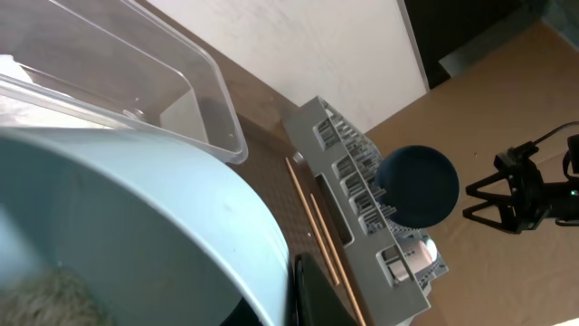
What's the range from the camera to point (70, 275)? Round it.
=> about 10cm
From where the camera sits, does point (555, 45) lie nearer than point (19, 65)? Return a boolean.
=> false
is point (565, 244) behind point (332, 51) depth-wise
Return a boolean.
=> true
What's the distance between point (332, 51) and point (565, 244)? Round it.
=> about 90cm
